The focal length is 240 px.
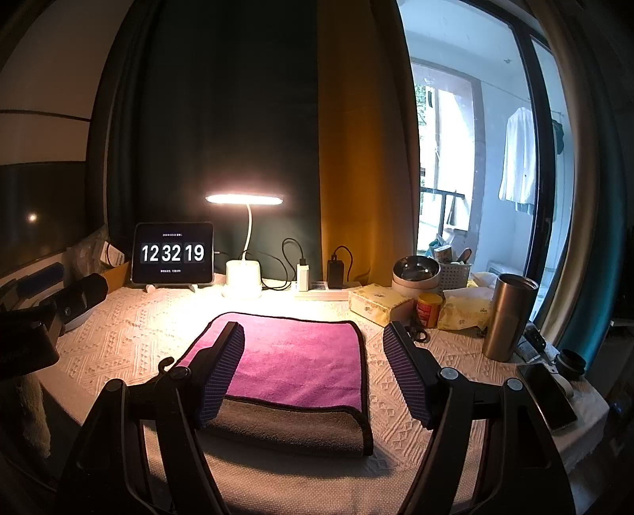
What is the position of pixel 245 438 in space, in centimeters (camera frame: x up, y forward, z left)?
(-19.5, 20.5, 7.5)

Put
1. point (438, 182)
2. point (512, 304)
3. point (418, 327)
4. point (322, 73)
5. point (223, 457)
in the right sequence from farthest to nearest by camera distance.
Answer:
point (438, 182), point (322, 73), point (418, 327), point (512, 304), point (223, 457)

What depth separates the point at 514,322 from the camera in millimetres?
306

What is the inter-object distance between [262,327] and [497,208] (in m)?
2.458

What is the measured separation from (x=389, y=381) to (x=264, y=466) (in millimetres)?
224

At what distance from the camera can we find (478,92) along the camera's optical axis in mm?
1606

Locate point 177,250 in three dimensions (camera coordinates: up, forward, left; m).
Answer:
(0.024, 0.613, 0.385)

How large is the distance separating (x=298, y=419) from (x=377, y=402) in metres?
0.114

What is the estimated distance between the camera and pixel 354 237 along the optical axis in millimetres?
650

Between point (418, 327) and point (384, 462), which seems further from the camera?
point (418, 327)

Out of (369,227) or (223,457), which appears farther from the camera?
(369,227)

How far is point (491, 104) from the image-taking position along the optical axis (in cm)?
157.1

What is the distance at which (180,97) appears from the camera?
1.751 feet

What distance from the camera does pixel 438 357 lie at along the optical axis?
373 millimetres

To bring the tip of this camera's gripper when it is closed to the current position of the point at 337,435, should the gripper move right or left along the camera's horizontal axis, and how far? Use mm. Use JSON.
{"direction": "right", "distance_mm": 25}

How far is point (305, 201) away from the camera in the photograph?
63.0 cm

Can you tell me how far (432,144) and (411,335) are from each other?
230.8cm

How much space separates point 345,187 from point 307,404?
1.698ft

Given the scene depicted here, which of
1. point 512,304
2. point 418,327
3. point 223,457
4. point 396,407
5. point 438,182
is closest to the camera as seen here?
point 223,457

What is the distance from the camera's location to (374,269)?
65.8 cm

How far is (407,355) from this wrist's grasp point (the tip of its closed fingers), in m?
0.056

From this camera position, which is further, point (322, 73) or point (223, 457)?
point (322, 73)

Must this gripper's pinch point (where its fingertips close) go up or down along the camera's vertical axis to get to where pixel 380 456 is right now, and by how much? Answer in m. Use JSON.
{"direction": "down", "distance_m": 0.186}

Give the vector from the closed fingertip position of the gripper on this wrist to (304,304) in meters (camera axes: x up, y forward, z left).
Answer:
(-0.074, 0.459, 0.025)

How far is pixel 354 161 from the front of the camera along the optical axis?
0.589 metres

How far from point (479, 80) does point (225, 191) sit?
271.1cm

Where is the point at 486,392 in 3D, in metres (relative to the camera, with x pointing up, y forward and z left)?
(-0.049, 0.063, -0.063)
